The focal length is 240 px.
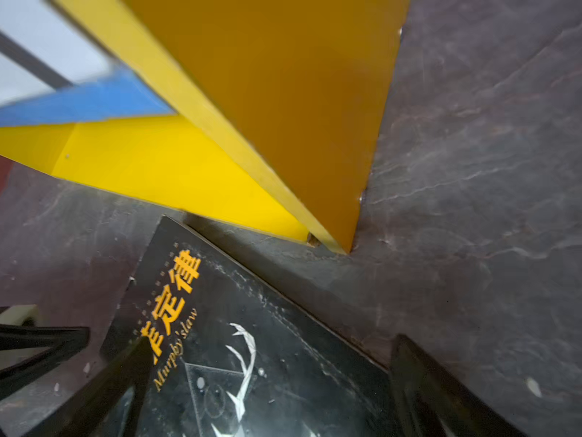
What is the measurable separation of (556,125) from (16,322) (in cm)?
38.4

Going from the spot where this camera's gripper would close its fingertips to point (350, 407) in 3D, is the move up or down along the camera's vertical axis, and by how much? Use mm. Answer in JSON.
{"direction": "down", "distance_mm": 40}

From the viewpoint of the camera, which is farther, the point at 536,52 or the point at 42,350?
the point at 536,52

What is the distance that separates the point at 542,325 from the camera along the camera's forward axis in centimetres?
12.2

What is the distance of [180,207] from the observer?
0.753 feet

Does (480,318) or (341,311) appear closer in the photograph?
(480,318)

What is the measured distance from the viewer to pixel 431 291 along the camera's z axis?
0.141 meters

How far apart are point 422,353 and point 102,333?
0.896 feet

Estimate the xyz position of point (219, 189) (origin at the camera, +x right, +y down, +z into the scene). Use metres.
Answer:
(-0.064, -0.024, 0.213)

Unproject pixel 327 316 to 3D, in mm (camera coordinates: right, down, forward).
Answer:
(22, 56, 156)

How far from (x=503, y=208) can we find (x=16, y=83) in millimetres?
205

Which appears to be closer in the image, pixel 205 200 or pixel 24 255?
pixel 205 200

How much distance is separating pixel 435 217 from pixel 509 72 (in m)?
0.095

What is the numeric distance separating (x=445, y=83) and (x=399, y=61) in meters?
0.039

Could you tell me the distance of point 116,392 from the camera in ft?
0.230

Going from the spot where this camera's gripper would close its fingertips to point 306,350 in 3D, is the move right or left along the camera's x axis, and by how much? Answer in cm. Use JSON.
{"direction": "right", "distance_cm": 1.8}

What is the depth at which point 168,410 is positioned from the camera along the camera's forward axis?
159mm

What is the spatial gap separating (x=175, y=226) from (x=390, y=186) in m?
0.165

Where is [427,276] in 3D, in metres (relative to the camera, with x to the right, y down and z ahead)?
(0.073, 0.029, 0.143)

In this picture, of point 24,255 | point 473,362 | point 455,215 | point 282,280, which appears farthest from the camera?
point 24,255

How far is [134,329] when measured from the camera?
18.8cm

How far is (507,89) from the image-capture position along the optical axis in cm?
15.7

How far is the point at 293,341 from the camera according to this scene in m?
0.144

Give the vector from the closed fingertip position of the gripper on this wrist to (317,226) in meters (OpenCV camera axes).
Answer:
(0.022, -0.045, 0.022)

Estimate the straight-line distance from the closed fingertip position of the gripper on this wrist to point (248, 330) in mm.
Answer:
64

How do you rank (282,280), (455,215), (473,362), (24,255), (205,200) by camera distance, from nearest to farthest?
1. (473,362)
2. (455,215)
3. (282,280)
4. (205,200)
5. (24,255)

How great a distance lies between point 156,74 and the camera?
0.044m
